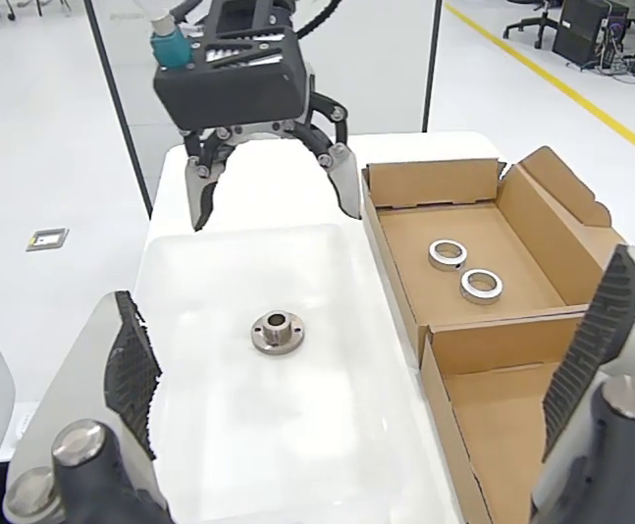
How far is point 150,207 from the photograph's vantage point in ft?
4.113

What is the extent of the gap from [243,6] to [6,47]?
408.5 cm

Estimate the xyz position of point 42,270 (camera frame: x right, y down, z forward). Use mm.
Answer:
(-886, 27, 1641)

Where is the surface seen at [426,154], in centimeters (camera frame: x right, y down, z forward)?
(18.3, -19.0, 82.2)

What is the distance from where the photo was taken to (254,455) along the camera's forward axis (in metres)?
0.418

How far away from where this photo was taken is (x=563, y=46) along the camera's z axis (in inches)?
135.45

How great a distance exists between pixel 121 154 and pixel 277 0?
84.24 inches

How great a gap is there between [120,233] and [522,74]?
9.390 ft

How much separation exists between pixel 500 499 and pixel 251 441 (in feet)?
0.715

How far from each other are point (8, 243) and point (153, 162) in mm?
886

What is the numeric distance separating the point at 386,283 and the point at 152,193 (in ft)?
2.795

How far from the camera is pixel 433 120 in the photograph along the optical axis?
8.755 ft

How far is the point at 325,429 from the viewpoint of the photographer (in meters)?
0.433

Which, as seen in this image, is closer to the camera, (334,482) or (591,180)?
(334,482)

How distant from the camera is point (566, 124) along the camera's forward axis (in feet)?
8.373

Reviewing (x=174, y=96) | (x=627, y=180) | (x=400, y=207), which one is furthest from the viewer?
(x=627, y=180)

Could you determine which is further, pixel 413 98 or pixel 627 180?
pixel 627 180

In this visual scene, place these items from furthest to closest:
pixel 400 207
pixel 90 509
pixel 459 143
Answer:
pixel 459 143 > pixel 400 207 > pixel 90 509

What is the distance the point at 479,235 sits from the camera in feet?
2.125

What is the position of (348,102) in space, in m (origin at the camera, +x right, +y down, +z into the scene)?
(0.066, -0.392, 1.165)

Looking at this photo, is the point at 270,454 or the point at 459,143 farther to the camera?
the point at 459,143

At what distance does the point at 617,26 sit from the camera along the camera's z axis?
3.133m

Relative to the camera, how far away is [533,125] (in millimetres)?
2567
